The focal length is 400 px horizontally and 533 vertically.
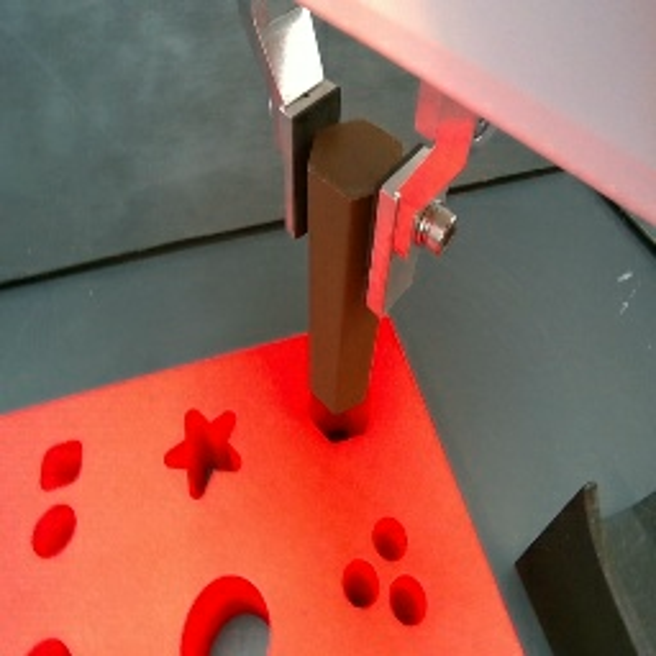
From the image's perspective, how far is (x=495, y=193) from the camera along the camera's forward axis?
394 millimetres

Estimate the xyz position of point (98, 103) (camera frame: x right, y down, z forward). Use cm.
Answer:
(-17.7, -13.6, 31.8)

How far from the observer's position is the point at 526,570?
0.21 m

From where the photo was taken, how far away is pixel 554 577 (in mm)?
190

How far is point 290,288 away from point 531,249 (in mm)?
214

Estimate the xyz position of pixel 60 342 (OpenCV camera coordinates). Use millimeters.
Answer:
(-193, 6, 295)

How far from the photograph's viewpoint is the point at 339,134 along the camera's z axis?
132 millimetres

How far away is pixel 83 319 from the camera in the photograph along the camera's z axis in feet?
1.01

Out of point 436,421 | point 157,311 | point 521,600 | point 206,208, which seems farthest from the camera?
point 206,208

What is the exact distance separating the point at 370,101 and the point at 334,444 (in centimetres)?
25.8

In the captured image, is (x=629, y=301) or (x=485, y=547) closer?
(x=485, y=547)

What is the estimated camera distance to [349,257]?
0.427 ft

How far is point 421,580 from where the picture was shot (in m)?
0.17

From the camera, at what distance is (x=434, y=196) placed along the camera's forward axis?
10.8cm

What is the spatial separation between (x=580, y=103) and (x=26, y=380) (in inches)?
13.03

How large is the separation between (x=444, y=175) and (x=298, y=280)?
0.757ft

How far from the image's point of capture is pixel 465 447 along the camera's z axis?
0.26 m

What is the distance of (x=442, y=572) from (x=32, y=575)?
0.573ft

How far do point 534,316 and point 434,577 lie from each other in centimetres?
20.6

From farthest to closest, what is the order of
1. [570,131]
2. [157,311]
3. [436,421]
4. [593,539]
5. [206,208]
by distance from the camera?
[206,208] > [157,311] > [436,421] > [593,539] > [570,131]

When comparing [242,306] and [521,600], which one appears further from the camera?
[242,306]

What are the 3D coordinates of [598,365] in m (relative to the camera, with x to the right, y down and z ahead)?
(0.203, 0.019, 0.291)
